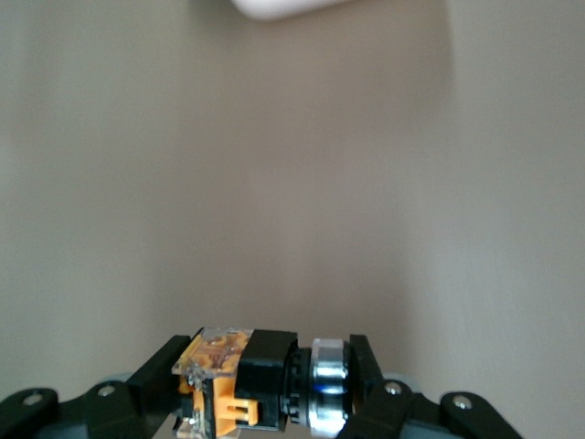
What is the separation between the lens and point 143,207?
1.115 feet

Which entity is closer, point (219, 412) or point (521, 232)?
point (219, 412)

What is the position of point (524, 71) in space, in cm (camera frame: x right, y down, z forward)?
(17.3, -11.2, 26.3)

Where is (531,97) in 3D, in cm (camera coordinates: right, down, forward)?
(17.5, -9.1, 25.9)

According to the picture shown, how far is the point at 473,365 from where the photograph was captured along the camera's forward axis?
0.778ft

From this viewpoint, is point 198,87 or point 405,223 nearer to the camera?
point 405,223

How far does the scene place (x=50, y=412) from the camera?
3.85 inches

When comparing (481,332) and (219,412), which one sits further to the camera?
(481,332)

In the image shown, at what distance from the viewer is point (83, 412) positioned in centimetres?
10.3

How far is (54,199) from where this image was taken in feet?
1.230

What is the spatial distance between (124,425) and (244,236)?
219 millimetres

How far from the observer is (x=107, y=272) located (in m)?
0.337

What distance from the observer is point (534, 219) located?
243 millimetres

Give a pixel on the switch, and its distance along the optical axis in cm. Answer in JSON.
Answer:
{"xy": [240, 379], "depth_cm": 11.8}

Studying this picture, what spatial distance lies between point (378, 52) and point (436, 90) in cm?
6.0

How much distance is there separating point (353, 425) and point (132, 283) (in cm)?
29.0

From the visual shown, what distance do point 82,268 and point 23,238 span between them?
9.3 centimetres

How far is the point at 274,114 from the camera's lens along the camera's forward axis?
0.318 m
